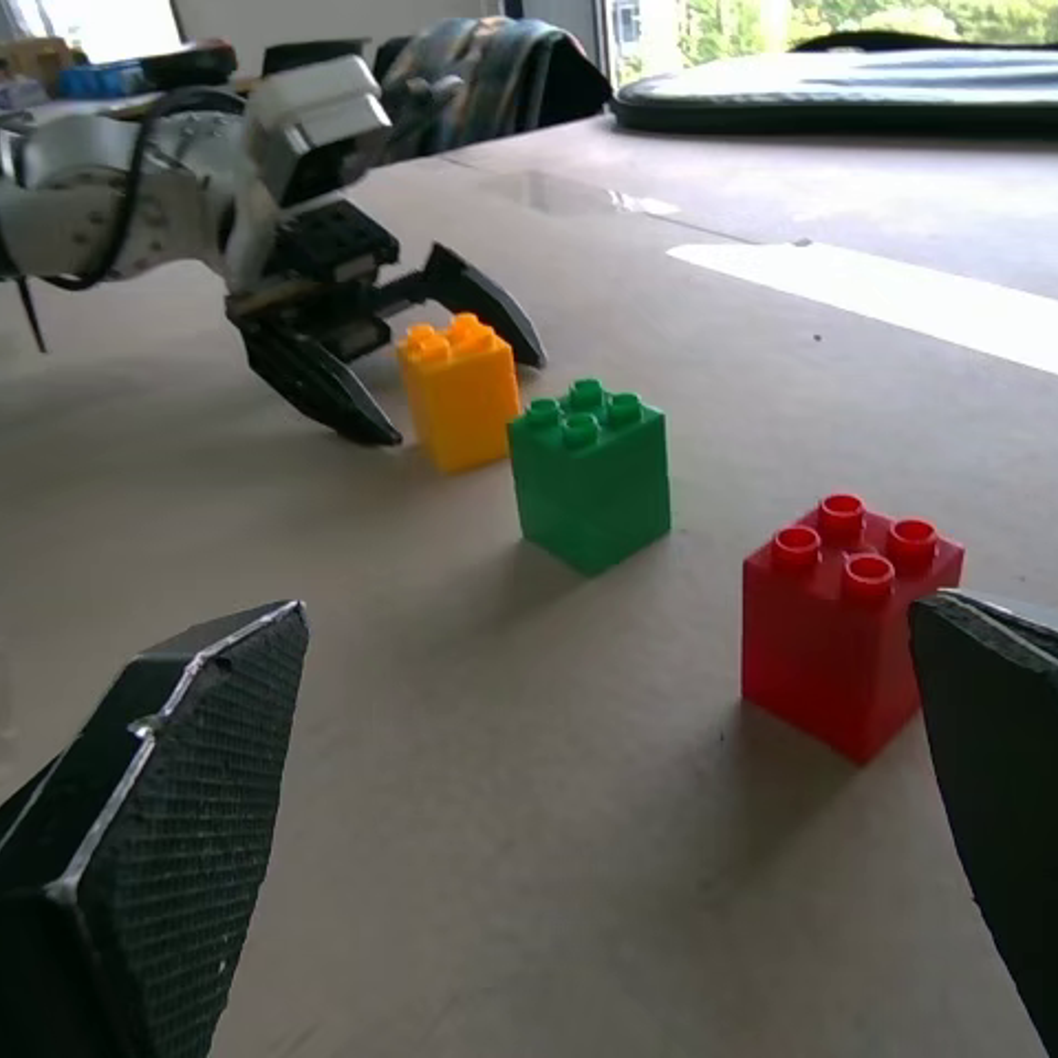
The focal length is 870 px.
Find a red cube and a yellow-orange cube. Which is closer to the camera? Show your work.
Red cube: at (854, 620), depth ≈ 15.5 cm
Yellow-orange cube: at (459, 391), depth ≈ 27.4 cm
Comparison: 15.5 < 27.4
Closer to the camera: red cube
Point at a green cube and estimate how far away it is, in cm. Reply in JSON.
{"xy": [591, 470], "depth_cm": 21.6}
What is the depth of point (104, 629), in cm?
23.9
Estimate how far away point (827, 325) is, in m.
0.338
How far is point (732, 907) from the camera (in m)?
0.146
